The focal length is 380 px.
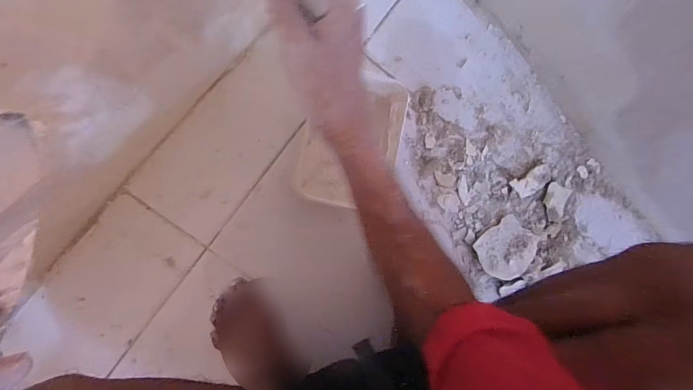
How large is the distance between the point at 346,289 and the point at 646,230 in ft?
1.926

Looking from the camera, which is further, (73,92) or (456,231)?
(456,231)

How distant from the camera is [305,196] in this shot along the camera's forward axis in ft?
1.906

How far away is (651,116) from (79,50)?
2.377 feet

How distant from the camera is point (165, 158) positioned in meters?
0.585

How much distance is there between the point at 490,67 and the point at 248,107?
422mm

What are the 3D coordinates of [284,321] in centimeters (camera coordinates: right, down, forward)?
(-9.4, 19.3, 58.6)

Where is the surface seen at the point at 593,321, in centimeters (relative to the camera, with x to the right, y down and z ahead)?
(32.6, 16.6, 50.4)

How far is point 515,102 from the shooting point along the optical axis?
0.682 metres

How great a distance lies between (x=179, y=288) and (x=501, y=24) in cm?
69.4

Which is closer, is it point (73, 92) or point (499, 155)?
point (73, 92)

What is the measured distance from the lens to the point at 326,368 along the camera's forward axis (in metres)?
0.557

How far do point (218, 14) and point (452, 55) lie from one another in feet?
1.291

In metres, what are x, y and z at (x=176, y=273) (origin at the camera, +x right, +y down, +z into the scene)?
(-0.266, 0.123, 0.601)

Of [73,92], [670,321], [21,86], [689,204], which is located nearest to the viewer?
[21,86]

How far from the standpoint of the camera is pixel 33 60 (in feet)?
0.856

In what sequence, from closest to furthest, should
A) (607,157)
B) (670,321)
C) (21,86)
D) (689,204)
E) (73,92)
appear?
1. (21,86)
2. (73,92)
3. (670,321)
4. (689,204)
5. (607,157)

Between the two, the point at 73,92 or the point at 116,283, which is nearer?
the point at 73,92

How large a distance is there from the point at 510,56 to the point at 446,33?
12.7 cm

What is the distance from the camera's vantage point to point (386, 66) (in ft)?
2.098

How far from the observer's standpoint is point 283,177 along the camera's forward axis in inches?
23.55

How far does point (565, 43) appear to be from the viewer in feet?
1.979

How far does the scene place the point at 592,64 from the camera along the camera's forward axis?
0.590 meters
